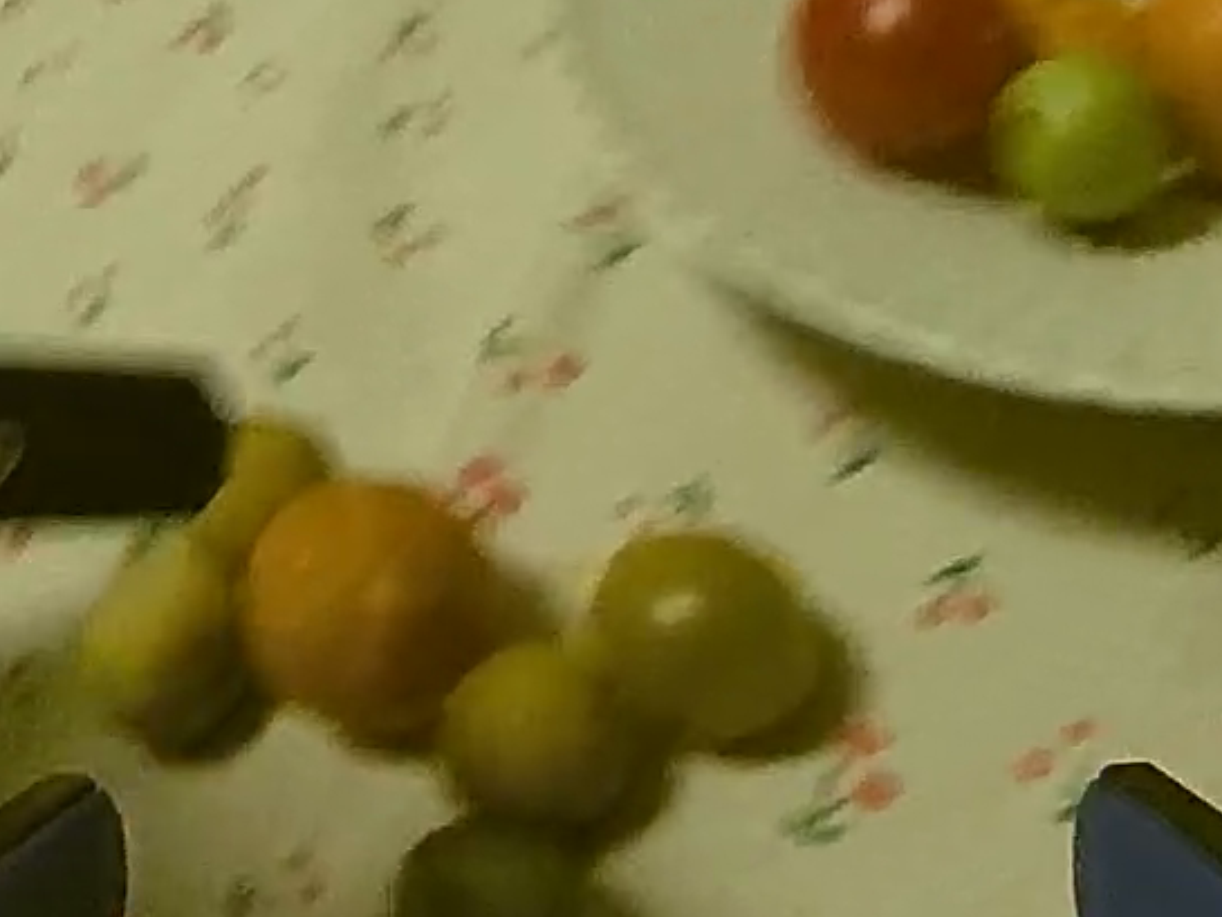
Let's figure out how wide the green fruit at pixel (1084, 142) is.

Roughly 2.7 cm.

How far is the red fruit at pixel (911, 39) to the green fruit at pixel (1084, 142)?

I get 3.2 cm.

